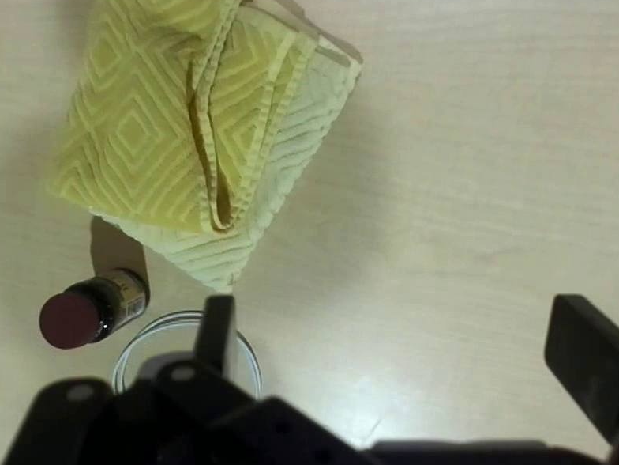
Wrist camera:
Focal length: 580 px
the bottle at pixel column 103, row 303 physical width - 4.5 cm
estimated depth of the bottle at pixel column 103, row 303 - 41.9 cm
